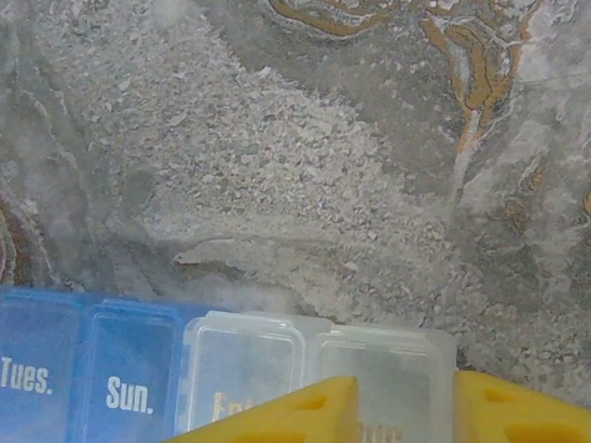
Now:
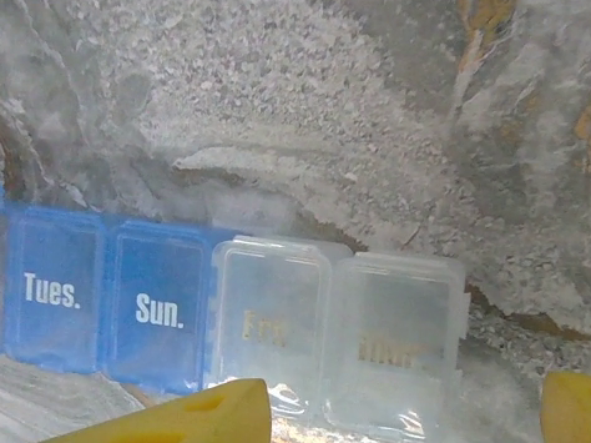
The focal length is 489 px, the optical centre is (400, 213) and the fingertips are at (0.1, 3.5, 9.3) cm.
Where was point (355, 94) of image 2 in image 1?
[353, 180]
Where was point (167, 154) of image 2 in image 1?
[169, 248]
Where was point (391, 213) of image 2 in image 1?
[394, 303]
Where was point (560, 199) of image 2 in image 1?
[576, 282]
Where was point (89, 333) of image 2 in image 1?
[58, 422]
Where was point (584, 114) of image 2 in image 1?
out of view
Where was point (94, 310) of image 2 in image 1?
[65, 395]
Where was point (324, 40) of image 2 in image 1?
[321, 129]
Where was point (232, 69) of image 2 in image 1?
[232, 161]
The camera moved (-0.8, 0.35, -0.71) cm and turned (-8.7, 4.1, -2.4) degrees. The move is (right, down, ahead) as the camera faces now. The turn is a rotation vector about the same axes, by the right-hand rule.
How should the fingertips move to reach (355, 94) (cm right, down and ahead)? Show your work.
Same point in image 1: (353, 180)
Lens distortion: small
Without the rotation = (353, 180) rotated by (8.7, -4.1, 2.4) degrees = (319, 101)
Parallax in x = 319 - 355 = -36 px
Pixels from centre = 319 - 400 = -81 px
Depth = (focal length * move right - pixels from centre * move ahead) / parallax = (489 * (-0.8) - (-81) * (-0.71)) / (-36) = (-391.2 - 57.51) / (-36) = -448.71 / (-36) = 12.5 cm
Right of the camera = (x - centre x) * depth / focal length = (355 - 400) * 12.5 / 489 = -1.2 cm
Down from the camera = (y - centre y) * depth / focal length = (94 - 213) * 12.5 / 489 = -3.0 cm
From the fingertips = (right, down, depth) - fingertips = (-1.2, -3.0, 12.5) - (0.1, 3.5, 9.3) = (-1.3, -6.5, 3.2) cm
Between the fingers? no
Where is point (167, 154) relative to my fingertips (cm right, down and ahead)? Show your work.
Same point in image 1: (169, 248)
Lens distortion: small
Without the rotation = (169, 248) rotated by (8.7, -4.1, 2.4) degrees = (124, 163)
Parallax in x = 124 - 167 = -43 px
Pixels from centre = 124 - 400 = -276 px
Depth = (focal length * move right - pixels from centre * move ahead) / parallax = (489 * (-0.8) - (-276) * (-0.71)) / (-43) = (-391.2 - 195.96) / (-43) = -587.16 / (-43) = 13.7 cm
Right of the camera = (x - centre x) * depth / focal length = (167 - 400) * 13.7 / 489 = -6.5 cm
Down from the camera = (y - centre y) * depth / focal length = (154 - 213) * 13.7 / 489 = -1.7 cm
From the fingertips = (right, down, depth) - fingertips = (-6.5, -1.7, 13.7) - (0.1, 3.5, 9.3) = (-6.6, -5.2, 4.4) cm
Between the fingers? no
